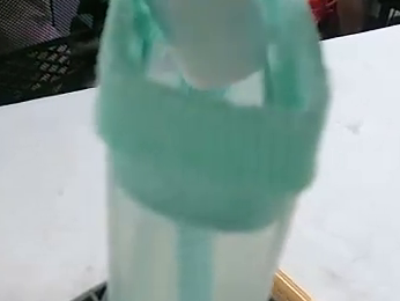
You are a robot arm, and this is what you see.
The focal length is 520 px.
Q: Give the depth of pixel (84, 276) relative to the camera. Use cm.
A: 30.6 cm
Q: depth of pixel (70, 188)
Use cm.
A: 37.4 cm
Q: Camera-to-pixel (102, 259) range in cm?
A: 31.8 cm
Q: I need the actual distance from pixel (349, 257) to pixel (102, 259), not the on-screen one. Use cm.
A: 15.8 cm
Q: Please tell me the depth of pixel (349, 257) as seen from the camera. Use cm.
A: 34.0 cm
